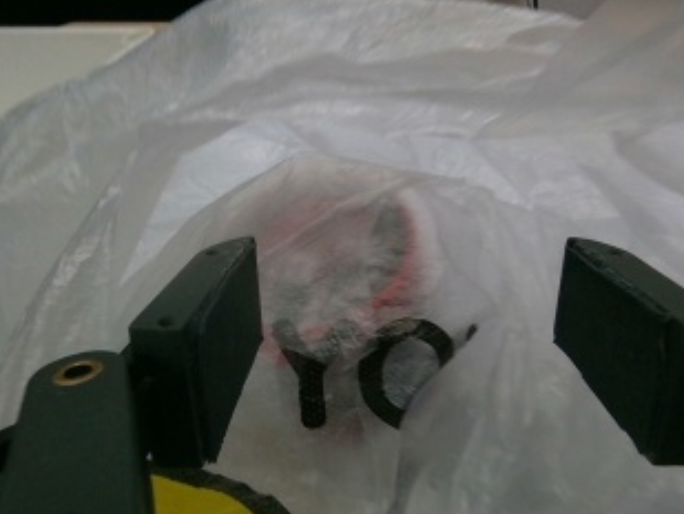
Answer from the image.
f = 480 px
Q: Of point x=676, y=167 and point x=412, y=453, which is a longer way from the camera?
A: point x=676, y=167
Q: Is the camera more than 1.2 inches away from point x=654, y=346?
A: yep
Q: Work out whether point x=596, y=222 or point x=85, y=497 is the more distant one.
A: point x=596, y=222
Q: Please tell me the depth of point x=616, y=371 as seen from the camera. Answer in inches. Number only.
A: 3.1
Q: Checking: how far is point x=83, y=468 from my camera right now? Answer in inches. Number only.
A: 2.0
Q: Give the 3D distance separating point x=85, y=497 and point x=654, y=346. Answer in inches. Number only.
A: 2.9
